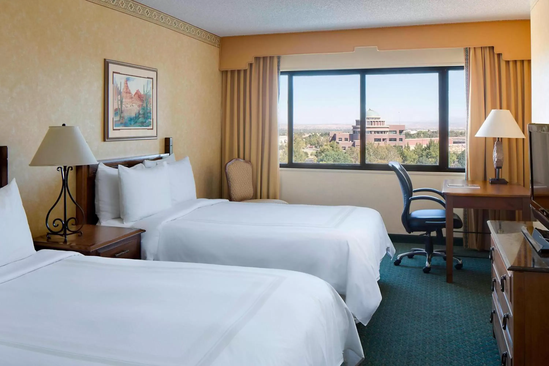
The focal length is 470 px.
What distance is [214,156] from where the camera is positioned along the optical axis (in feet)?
20.7

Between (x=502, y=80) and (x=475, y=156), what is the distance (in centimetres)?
92

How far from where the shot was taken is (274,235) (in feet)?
11.5

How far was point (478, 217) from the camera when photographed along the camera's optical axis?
5.54 metres

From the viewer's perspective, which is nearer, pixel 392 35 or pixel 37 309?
pixel 37 309

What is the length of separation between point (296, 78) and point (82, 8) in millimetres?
3195

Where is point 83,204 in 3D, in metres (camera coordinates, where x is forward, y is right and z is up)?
(3.89, -1.60, -0.18)

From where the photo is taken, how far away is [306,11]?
16.1 ft

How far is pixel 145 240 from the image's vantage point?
3.71m

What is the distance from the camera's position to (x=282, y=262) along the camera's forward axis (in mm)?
3402

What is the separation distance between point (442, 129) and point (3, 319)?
17.2 feet

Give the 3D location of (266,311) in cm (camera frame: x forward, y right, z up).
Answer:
(200, -3, -55)

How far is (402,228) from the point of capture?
603 cm

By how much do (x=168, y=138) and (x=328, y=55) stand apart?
2.41 metres

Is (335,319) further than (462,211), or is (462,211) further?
(462,211)

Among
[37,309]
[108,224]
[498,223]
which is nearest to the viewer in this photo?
[37,309]

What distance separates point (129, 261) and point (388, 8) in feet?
11.8

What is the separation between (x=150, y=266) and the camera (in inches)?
106

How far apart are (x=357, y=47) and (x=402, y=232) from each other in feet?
8.02

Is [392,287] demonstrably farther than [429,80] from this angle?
No

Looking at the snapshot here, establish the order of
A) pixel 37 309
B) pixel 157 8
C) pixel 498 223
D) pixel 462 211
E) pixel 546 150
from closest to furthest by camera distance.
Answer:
pixel 37 309 < pixel 546 150 < pixel 498 223 < pixel 157 8 < pixel 462 211

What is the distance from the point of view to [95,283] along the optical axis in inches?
92.8

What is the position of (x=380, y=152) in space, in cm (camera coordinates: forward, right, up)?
(616, 141, 40)
